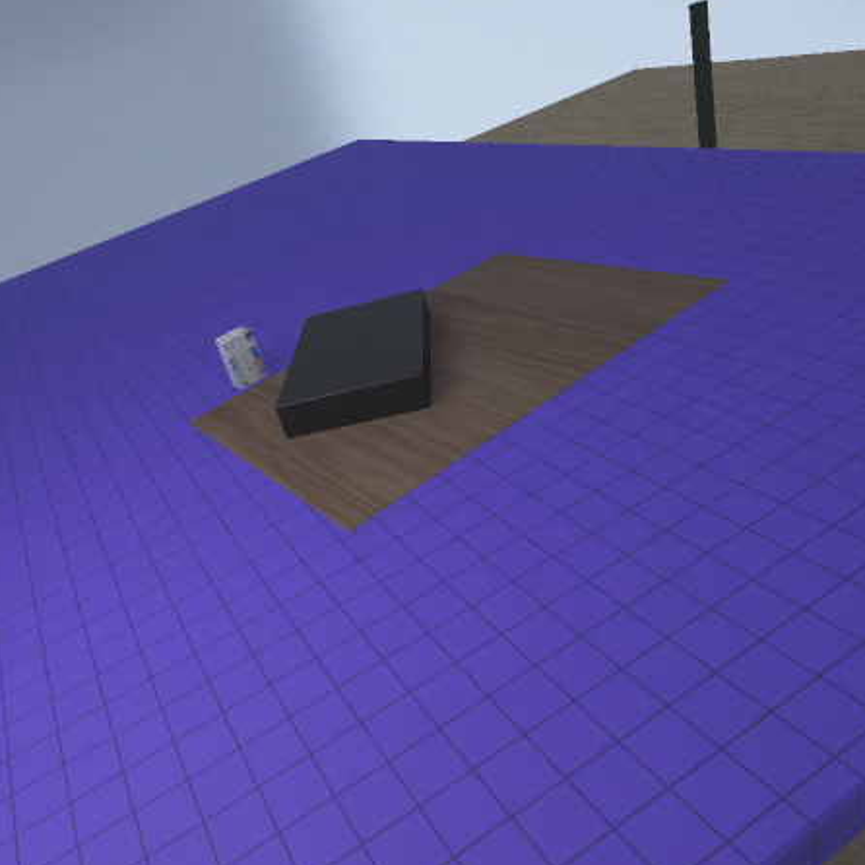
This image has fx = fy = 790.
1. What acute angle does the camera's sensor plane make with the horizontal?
60°.
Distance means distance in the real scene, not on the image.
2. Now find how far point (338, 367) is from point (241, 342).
134 millimeters.
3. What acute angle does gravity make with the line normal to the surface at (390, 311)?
0°.
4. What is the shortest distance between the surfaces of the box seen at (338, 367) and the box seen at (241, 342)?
43 millimeters.
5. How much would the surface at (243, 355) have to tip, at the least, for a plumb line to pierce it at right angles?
90°.
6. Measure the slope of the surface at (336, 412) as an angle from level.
90°.
